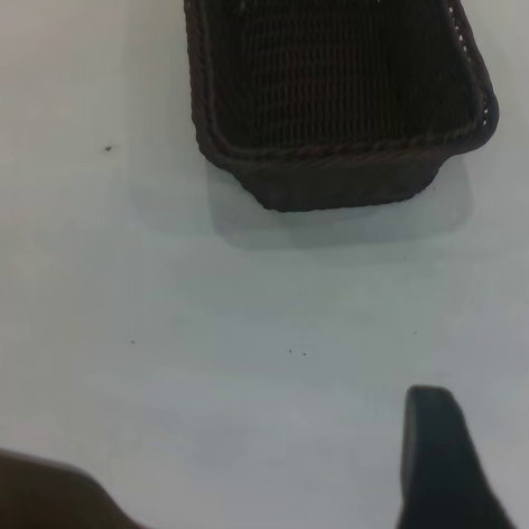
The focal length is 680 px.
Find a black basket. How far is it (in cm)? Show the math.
Position in the image: (342, 176)
Endpoints: (191, 101), (497, 101)
Apparent span = 497 - 191 = 306 px
Physical span ≈ 19.6 cm
Distance from the camera = focal length × physical span / apparent span = 680 × 19.6 / 306 = 43.6 cm
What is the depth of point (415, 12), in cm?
53.7
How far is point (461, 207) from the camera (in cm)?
52.9
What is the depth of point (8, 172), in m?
0.54
